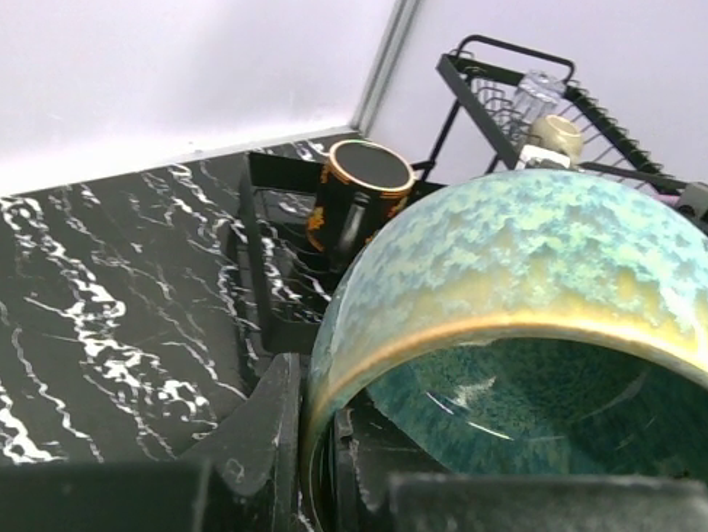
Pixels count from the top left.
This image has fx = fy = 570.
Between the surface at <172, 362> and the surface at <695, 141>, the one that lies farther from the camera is the surface at <695, 141>.
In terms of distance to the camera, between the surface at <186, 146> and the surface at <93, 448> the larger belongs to the surface at <186, 146>.
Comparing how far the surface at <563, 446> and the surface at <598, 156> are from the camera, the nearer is the surface at <563, 446>.
